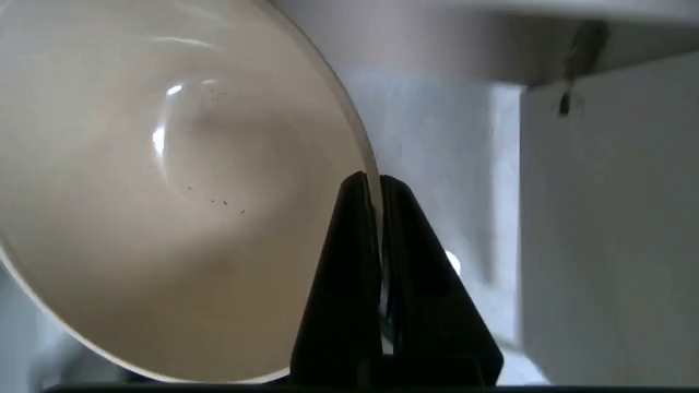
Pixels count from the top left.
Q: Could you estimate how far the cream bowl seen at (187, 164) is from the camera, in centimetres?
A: 16.9 cm.
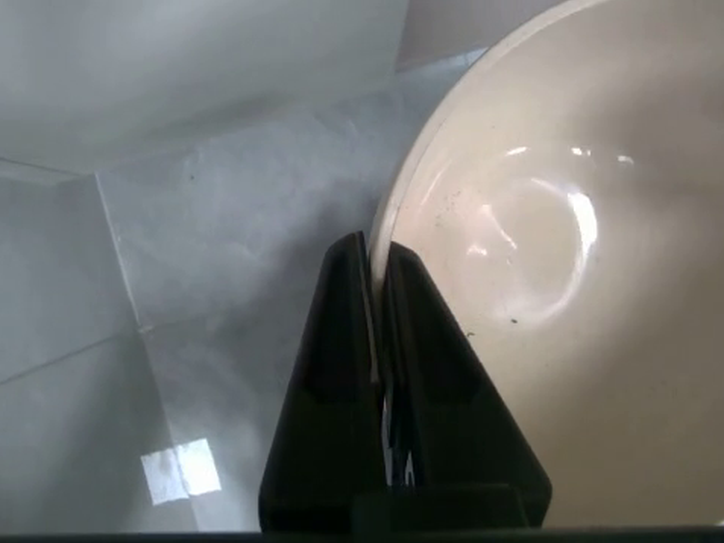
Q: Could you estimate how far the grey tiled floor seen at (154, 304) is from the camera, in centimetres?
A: 71.0 cm.
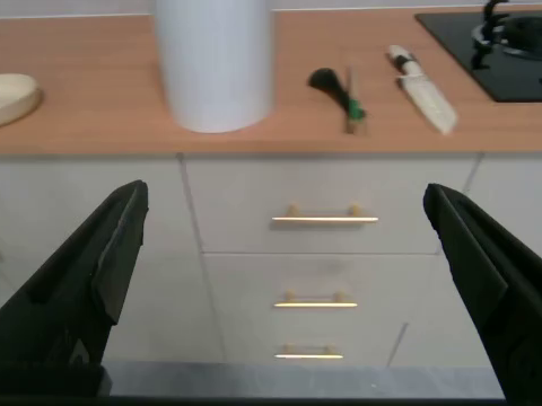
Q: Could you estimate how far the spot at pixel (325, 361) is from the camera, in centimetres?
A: 94.2 cm.
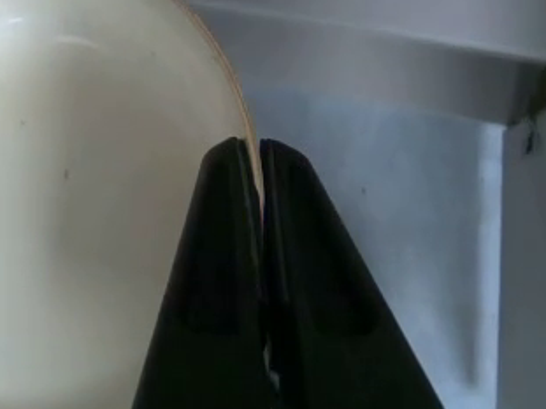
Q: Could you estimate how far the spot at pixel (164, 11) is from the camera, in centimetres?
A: 13.9 cm.
